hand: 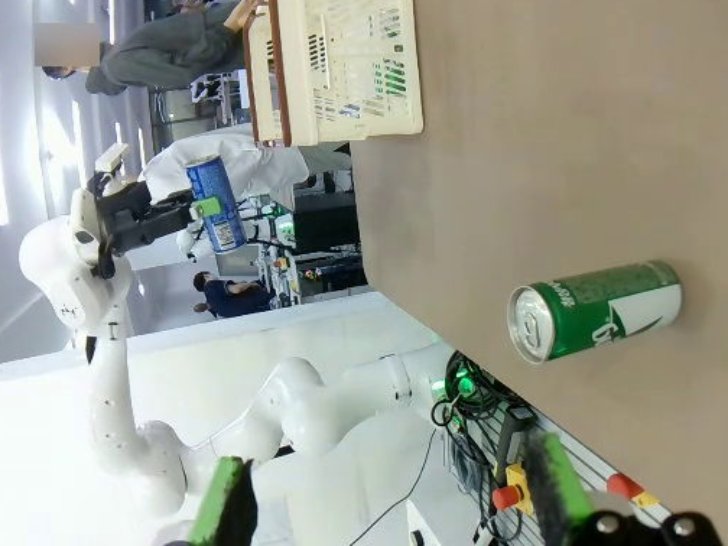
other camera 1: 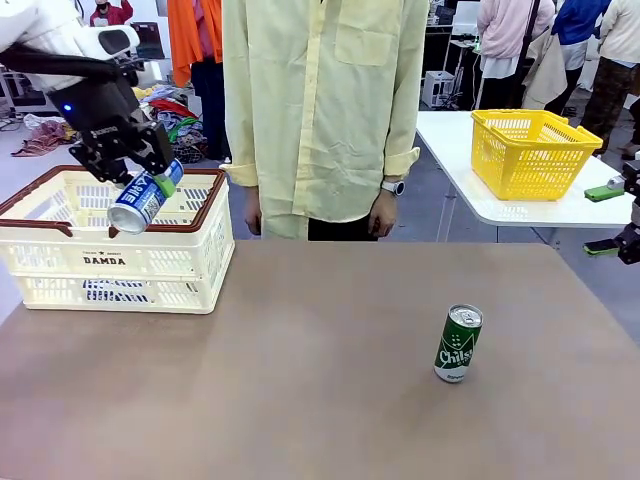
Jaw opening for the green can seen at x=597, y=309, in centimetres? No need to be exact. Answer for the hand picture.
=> 5
